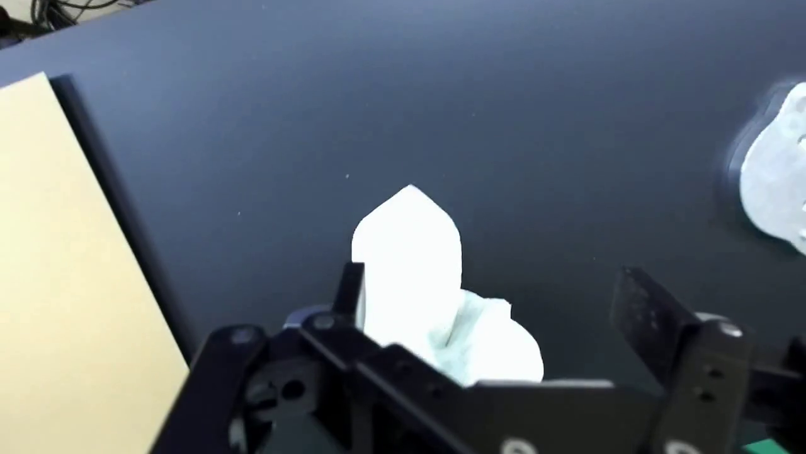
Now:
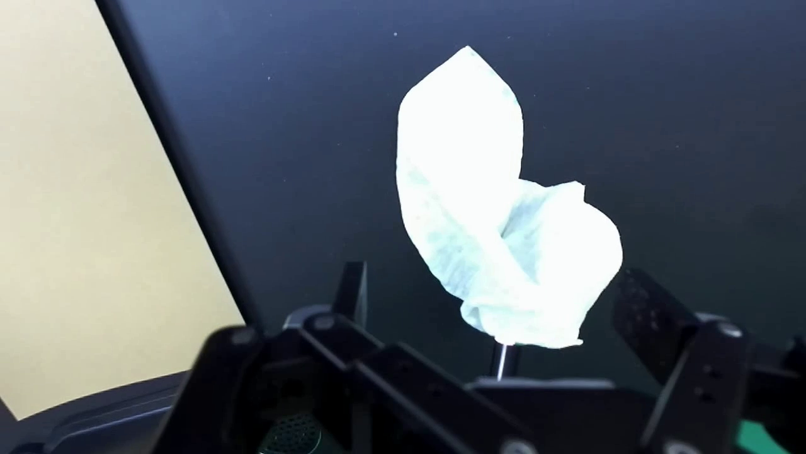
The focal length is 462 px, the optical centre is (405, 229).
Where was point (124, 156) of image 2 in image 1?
[107, 283]
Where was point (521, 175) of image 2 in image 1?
[462, 286]
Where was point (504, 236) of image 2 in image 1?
[448, 344]
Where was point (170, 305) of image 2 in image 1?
[146, 415]
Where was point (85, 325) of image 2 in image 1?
[63, 437]
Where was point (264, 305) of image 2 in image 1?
hidden
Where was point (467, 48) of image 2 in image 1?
[411, 186]
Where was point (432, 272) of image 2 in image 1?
hidden
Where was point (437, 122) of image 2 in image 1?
[386, 249]
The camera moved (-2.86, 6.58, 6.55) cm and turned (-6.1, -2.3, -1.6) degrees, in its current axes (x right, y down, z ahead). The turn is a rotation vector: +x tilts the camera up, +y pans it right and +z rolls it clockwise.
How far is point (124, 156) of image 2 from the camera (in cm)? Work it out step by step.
Same point in image 1: (107, 283)
Lens distortion: small
Corrected for the turn = (107, 283) rotated by (6.1, 2.3, 1.6) degrees = (134, 225)
Disparity in y = 225 - 156 = 69 px
Pixels from centre = 225 - 229 = -4 px
Depth = (focal length · move down - pixels from centre · move ahead) / disparity = (462 · 6.58 - (-4) · 6.55) / 69 = (3039.96 - (-26.2)) / 69 = 3066.16 / 69 = 44.4 cm
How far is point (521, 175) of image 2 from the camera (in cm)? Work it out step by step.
Same point in image 1: (462, 286)
Lens distortion: small
Corrected for the turn = (462, 286) rotated by (6.1, 2.3, 1.6) degrees = (480, 239)
Disparity in y = 239 - 175 = 64 px
Pixels from centre = 239 - 229 = 10 px
Depth = (focal length · move down - pixels from centre · move ahead) / disparity = (462 · 6.58 - 10 · 6.55) / 64 = (3039.96 - 65.5) / 64 = 2974.46 / 64 = 46.5 cm
